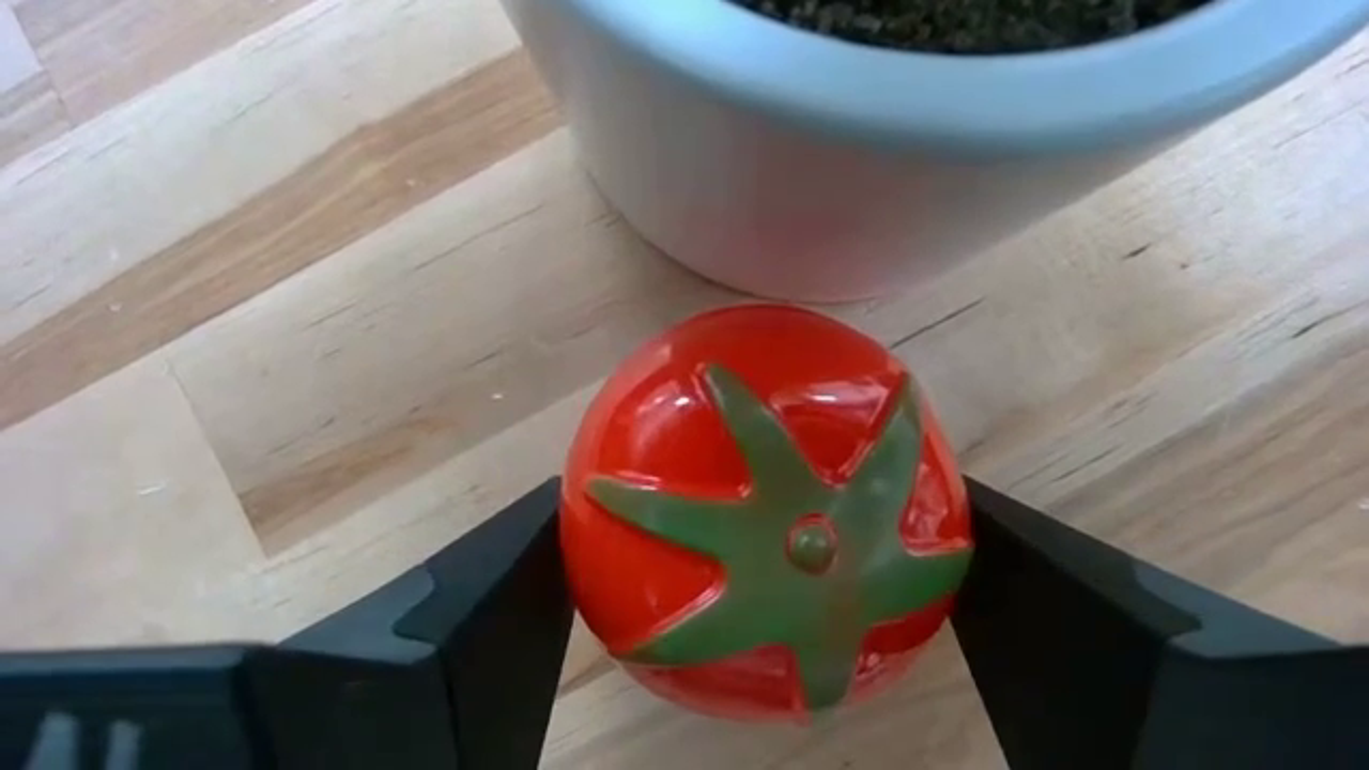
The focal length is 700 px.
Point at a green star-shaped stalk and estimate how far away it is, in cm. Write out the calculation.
Location: (828, 578)
Endpoints: (636, 525), (968, 558)
Size in the image = √((968 - 636)² + (558 - 525)²) = 334 px
Actual size ≈ 4.0 cm
Distance = focal length · actual size / size in the image = 700 · 4.0 / 334 = 8.4 cm
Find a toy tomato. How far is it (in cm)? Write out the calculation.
Location: (766, 516)
Endpoints: (667, 334), (849, 697)
Size in the image = √((849 - 667)² + (697 - 334)²) = 406 px
Actual size ≈ 4.9 cm
Distance = focal length · actual size / size in the image = 700 · 4.9 / 406 = 8.4 cm
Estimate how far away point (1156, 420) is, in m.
0.124
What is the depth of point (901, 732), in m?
0.123
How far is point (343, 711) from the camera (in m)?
0.047
